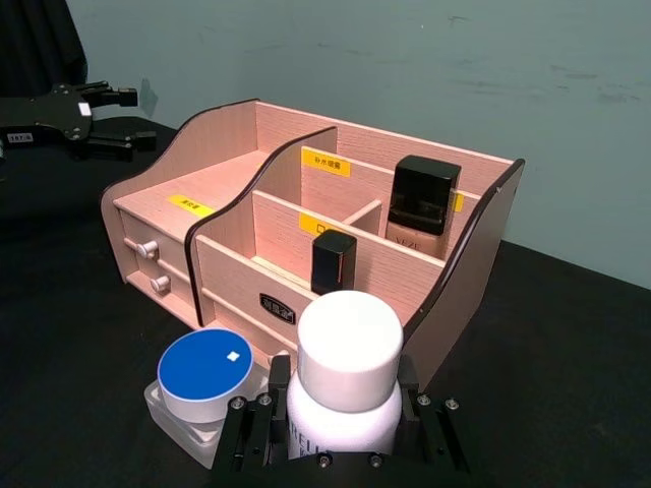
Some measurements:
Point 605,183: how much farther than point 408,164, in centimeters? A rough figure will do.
14
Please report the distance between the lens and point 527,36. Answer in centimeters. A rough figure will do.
38
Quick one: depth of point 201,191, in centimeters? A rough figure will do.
36
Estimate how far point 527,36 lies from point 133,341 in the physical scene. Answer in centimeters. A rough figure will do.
45
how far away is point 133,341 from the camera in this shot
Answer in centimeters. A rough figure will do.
31
